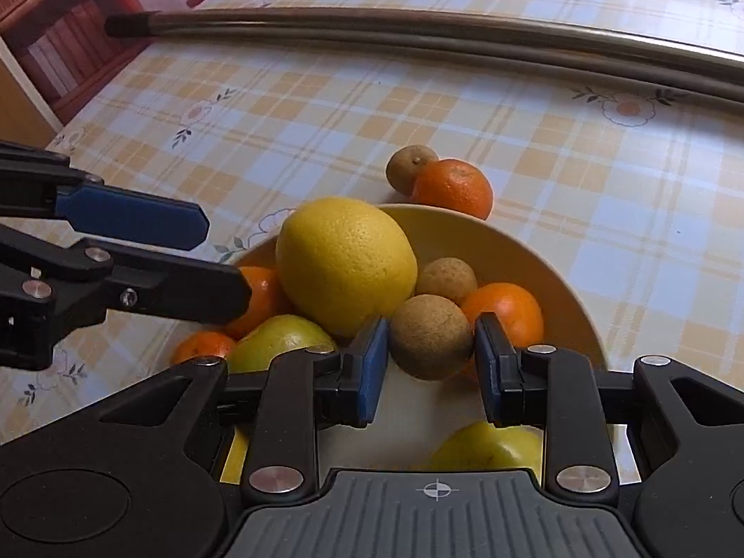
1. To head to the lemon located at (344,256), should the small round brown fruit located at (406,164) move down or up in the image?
Down
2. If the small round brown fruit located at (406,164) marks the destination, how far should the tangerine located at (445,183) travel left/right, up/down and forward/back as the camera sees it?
19 millimetres left, 10 millimetres up and 21 millimetres forward
